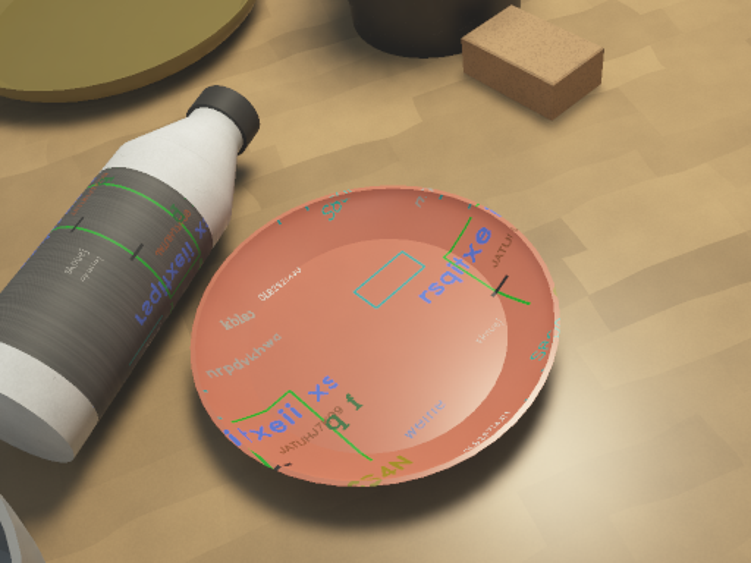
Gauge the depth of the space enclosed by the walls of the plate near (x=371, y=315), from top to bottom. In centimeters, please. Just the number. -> 1.3
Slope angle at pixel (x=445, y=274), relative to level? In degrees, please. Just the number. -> 0
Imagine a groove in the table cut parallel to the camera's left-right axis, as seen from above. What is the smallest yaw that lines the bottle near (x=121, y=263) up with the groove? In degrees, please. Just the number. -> 68
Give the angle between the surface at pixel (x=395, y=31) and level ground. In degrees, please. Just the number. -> 89
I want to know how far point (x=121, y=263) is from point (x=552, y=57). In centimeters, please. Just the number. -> 21.3
